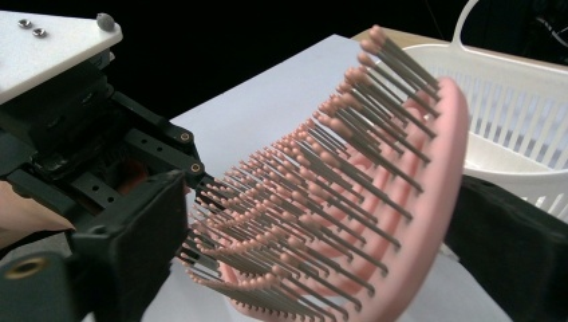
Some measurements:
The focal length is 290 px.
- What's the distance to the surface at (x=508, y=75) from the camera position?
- 7.9 inches
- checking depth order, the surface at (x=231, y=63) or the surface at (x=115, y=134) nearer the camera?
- the surface at (x=115, y=134)
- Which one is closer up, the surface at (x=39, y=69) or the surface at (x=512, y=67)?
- the surface at (x=39, y=69)
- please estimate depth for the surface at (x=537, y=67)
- 7.2 inches
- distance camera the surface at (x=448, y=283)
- 7.9 inches
